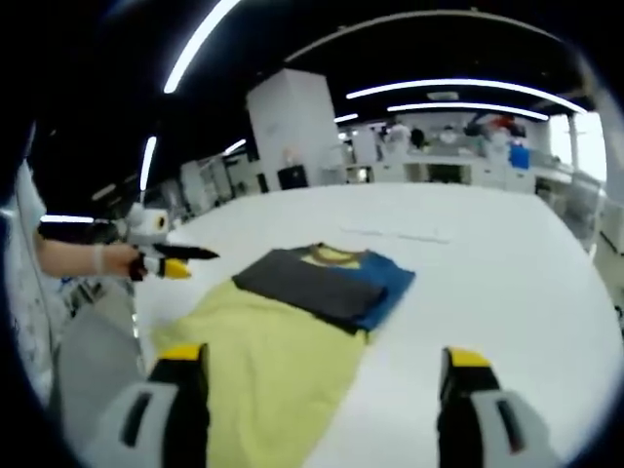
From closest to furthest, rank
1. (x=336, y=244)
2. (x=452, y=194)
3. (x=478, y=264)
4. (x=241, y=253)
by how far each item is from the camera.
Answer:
(x=478, y=264) → (x=336, y=244) → (x=241, y=253) → (x=452, y=194)

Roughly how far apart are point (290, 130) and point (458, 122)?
563.2 cm

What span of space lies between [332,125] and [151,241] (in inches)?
129.53

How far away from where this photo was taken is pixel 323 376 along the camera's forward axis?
0.20m

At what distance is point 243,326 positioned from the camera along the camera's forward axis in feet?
0.97

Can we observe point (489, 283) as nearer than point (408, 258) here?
Yes

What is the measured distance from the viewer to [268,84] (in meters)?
2.24

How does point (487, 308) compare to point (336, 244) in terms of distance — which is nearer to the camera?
point (487, 308)

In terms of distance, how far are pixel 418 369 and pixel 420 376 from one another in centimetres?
1.1

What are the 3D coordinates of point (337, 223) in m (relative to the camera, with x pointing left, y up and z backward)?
(-0.051, 0.083, -0.617)

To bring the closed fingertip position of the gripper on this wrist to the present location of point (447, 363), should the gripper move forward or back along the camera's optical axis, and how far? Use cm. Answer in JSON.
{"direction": "back", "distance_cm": 4.9}

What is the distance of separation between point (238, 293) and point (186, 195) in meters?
5.54

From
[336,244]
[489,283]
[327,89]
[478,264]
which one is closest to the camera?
[489,283]

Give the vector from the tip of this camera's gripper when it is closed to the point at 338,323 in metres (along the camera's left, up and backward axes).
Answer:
(-0.013, -0.043, -0.139)

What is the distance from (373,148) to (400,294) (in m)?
2.38

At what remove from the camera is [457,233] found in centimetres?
41.2

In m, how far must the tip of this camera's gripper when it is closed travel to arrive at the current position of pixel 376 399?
0.11

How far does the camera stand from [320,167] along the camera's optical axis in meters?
2.81

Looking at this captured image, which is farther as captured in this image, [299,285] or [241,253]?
[241,253]

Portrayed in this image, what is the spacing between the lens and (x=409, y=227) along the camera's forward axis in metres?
0.49

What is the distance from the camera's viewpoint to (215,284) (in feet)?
1.44

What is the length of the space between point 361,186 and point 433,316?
3.090 ft

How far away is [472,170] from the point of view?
1.59 m

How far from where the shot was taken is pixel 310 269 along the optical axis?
40.2 centimetres

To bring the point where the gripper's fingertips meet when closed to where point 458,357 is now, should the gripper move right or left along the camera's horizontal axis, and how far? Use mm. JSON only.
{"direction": "right", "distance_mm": 59}

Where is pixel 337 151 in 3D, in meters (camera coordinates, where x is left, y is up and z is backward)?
(-0.223, 1.334, -2.503)

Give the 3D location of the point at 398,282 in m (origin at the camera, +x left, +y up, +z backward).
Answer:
(-0.125, -0.051, -0.313)
